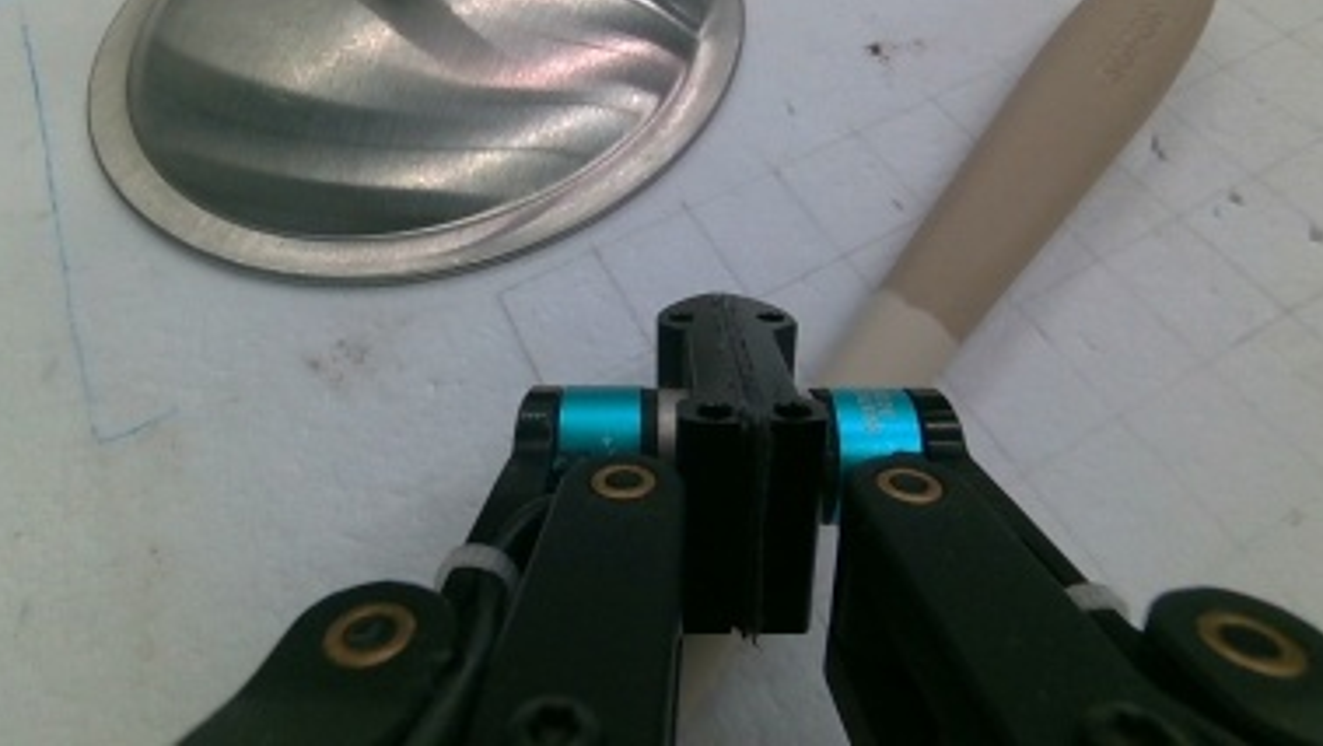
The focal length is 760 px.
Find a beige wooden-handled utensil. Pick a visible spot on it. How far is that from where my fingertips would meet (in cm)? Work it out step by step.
Where the fingertips would meet: at (709, 375), depth ≈ 11.4 cm
Beige wooden-handled utensil: at (1104, 68), depth ≈ 14.5 cm
Ahead = object depth - fingertip depth = 14.5 - 11.4 = 3.1 cm
Right of the fingertips ≈ 7.9 cm
Down from the fingertips ≈ -5.7 cm
Distance = √(ahead² + right² + down²) = √(3.1² + 7.9² + (-5.7)²) = 10.2 cm
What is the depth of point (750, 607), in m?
0.076
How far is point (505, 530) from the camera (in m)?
0.069
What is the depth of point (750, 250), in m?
0.141
